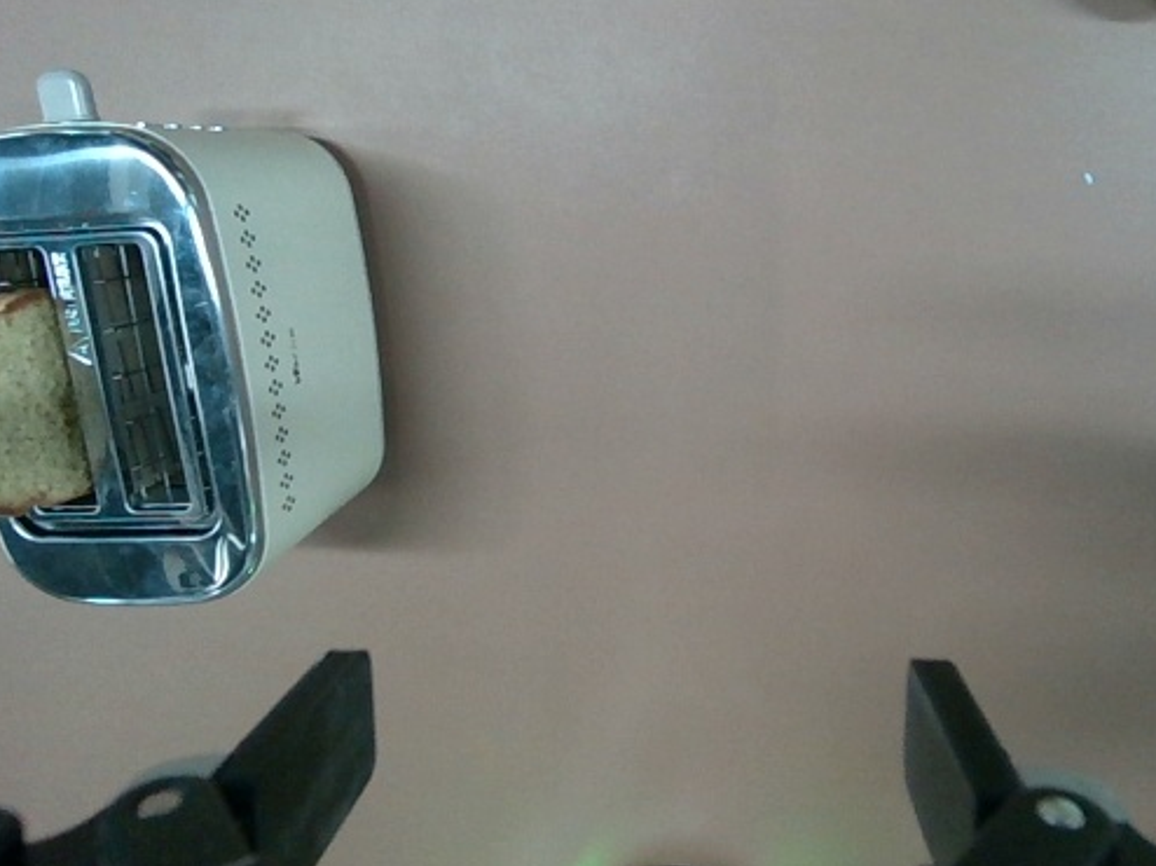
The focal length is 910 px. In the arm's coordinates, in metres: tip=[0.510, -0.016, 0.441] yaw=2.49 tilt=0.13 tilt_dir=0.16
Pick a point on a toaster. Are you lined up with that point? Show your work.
Toaster: pixel (293, 356)
Where the gripper would land: (743, 336)
Gap right in the image ≈ -0.243 m
Gap up in the image ≈ 0.009 m, after correcting for the viewing angle (in raw pixels, the point is below the landing spot)
Image right, in the arm's axes = (cos(yaw), sin(yaw)) = (cos(2.49), sin(2.49)) = (-0.795, 0.606)
Image up, in the arm's axes = (-sin(yaw), cos(yaw)) = (-0.606, -0.795)
Move = gap right × image right + gap up × image up = -0.243 × (-0.795, 0.606) + 0.009 × (-0.606, -0.795) = (0.188, -0.154) m
New position = tip + move = (0.510, -0.016) + (0.188, -0.154) = (0.698, -0.170) m
Distance to move = √(0.188² + (-0.154)²) = 0.243 m
Lined up (within 0.02 m)? 0.243 ≥ 0.02, so no
